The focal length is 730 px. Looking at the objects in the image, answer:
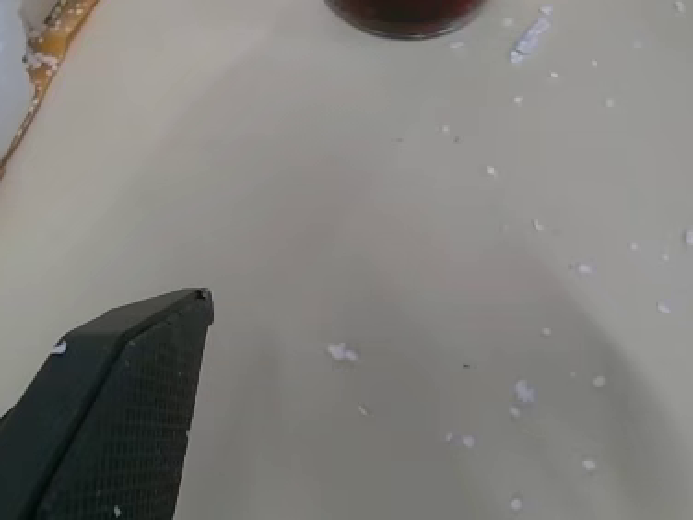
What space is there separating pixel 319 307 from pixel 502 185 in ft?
0.184

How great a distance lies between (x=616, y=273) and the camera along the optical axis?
16.8 centimetres

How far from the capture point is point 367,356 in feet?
0.524

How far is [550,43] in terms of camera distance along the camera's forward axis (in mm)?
206

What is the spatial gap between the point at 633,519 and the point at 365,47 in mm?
142

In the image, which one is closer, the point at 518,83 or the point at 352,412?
the point at 352,412

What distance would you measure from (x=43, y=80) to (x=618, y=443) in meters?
0.176

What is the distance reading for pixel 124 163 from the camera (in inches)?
7.56

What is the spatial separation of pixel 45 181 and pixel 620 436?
15.1 cm

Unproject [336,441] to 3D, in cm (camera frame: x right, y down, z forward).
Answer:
(-0.2, 3.7, 15.0)

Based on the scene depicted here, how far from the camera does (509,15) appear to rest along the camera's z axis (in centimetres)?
21.3

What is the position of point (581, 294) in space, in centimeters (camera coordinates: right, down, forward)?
(5.4, 0.8, 16.5)

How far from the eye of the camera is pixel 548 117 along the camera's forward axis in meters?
0.192

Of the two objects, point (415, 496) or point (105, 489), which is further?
point (415, 496)

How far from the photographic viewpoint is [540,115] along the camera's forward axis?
19.3 centimetres

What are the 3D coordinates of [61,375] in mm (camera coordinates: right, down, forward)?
(-28, 11, 73)

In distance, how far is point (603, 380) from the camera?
0.507 feet

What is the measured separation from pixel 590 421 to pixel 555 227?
0.159ft

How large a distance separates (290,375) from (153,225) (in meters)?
0.053

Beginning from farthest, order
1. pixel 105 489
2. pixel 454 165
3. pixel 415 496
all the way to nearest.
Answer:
pixel 454 165
pixel 415 496
pixel 105 489

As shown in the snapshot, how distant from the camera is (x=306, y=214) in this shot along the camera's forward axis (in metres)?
0.180

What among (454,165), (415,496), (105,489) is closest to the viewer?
(105,489)
